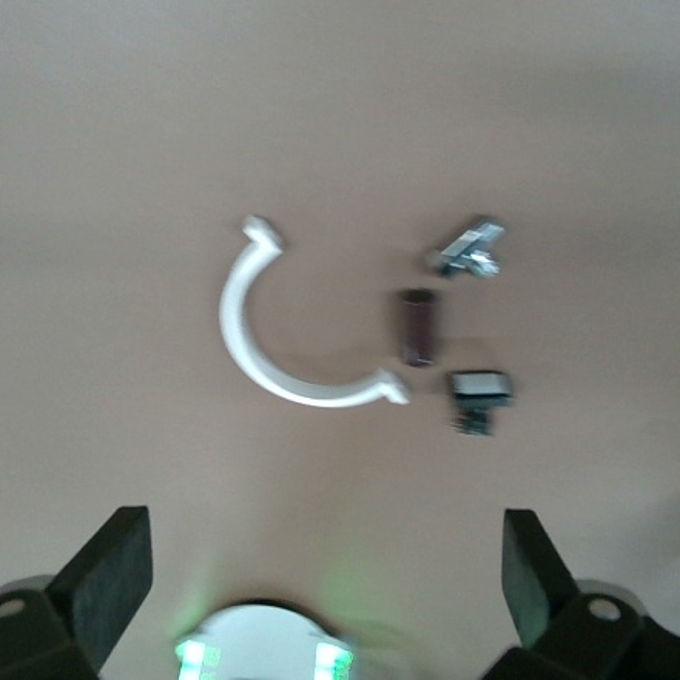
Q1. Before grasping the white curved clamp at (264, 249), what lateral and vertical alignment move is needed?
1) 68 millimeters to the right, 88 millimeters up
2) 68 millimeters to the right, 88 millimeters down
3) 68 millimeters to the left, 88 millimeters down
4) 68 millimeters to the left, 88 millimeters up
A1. 4)

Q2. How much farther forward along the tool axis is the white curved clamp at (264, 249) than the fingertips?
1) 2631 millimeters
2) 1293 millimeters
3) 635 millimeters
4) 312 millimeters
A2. 4)

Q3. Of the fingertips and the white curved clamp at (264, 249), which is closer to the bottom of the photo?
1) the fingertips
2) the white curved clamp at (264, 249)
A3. 1)

